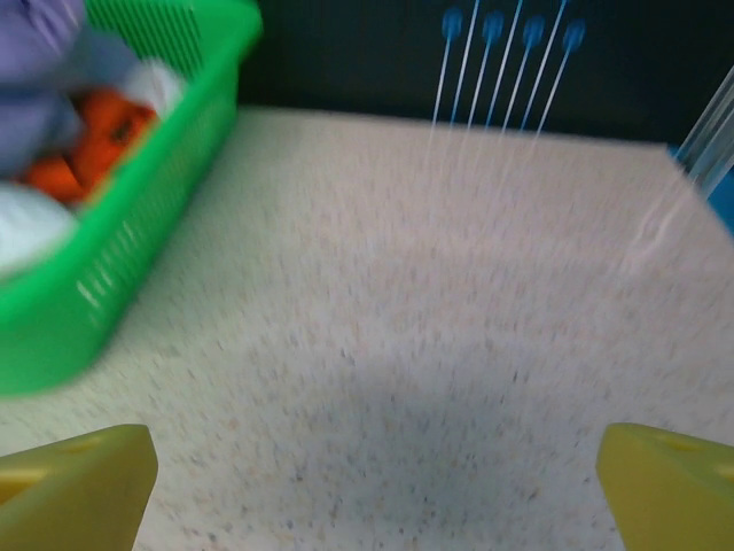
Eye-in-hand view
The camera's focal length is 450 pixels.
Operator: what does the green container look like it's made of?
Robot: plastic
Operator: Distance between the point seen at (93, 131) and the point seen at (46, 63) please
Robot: 45 millimetres
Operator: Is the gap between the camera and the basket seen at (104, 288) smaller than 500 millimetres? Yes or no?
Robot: Yes
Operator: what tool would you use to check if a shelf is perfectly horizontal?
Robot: a spirit level
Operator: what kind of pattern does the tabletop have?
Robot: small dark and brownish speckles
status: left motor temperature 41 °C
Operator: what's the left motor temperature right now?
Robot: the left motor temperature is 41 °c.
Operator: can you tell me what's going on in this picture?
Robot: a blurry view of a pale speckled surface with a green basket of colourful, soft-looking items on the left and two yellow gripper fingers at the bottom corners.
